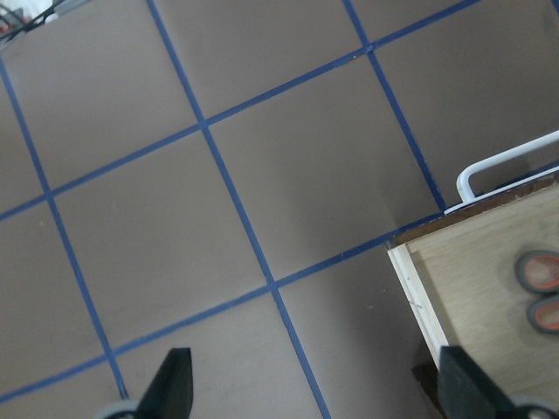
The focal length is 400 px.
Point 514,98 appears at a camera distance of 516 mm.
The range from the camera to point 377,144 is 528 mm.
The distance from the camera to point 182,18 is 564 mm.
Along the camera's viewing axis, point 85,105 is 570 mm out.
